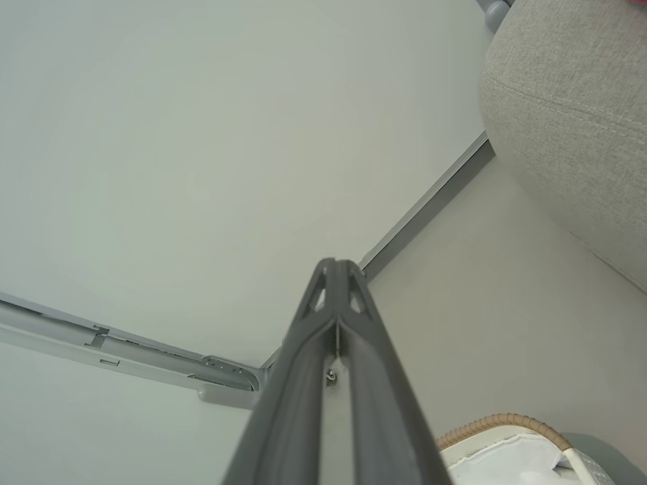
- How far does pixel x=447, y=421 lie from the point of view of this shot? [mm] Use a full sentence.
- The camera is separated from pixel x=447, y=421 by 530 mm.
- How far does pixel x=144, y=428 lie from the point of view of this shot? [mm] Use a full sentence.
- The camera is separated from pixel x=144, y=428 by 639 mm.
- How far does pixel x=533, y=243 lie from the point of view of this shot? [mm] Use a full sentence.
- The camera is separated from pixel x=533, y=243 by 538 mm.
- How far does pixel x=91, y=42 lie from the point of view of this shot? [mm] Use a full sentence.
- The camera is separated from pixel x=91, y=42 by 460 mm.
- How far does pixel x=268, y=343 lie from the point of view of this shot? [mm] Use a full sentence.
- The camera is separated from pixel x=268, y=343 by 887 mm.
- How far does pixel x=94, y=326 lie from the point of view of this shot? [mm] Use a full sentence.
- The camera is separated from pixel x=94, y=326 by 762 mm.
